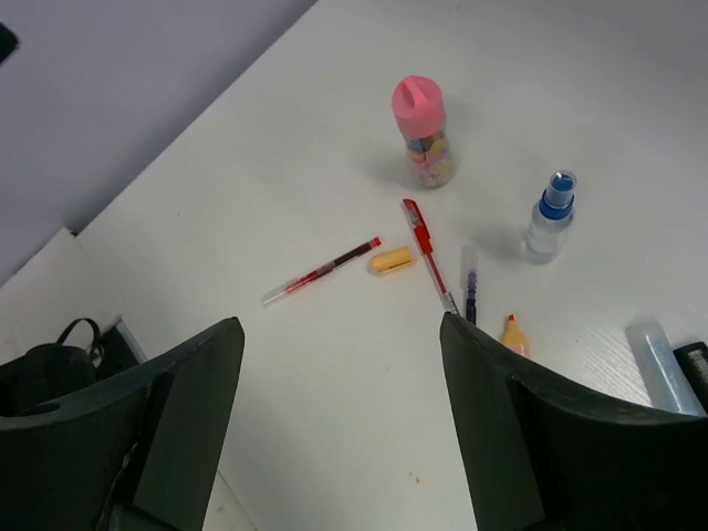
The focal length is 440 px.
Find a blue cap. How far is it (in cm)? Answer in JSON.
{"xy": [556, 199], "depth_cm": 30.2}
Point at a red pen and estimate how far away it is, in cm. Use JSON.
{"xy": [412, 209], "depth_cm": 45.2}
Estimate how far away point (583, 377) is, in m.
0.363
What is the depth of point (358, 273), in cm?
44.9
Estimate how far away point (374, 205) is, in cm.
47.0
